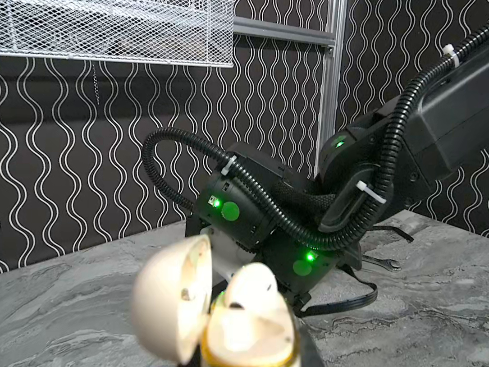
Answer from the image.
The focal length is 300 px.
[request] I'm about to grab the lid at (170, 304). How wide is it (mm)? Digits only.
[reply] 21
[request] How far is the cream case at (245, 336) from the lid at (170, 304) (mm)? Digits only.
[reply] 18
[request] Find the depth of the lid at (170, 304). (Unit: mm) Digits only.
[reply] 70
